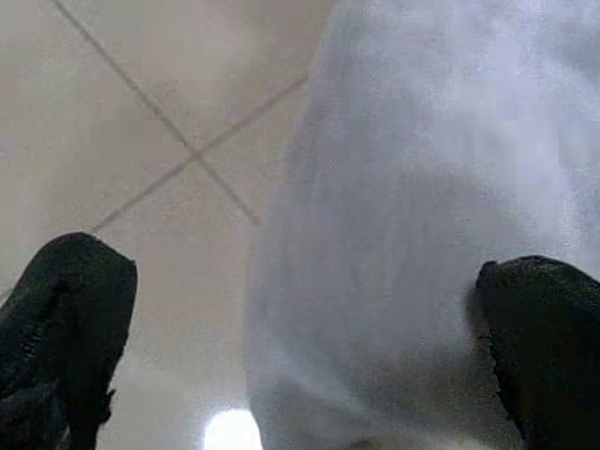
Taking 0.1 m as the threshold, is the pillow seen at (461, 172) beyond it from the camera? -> Yes.
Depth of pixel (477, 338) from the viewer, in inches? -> Approximately 4.2 in.
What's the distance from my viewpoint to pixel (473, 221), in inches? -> Approximately 4.6 in.
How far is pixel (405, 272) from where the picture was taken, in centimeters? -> Approximately 12.4 cm.
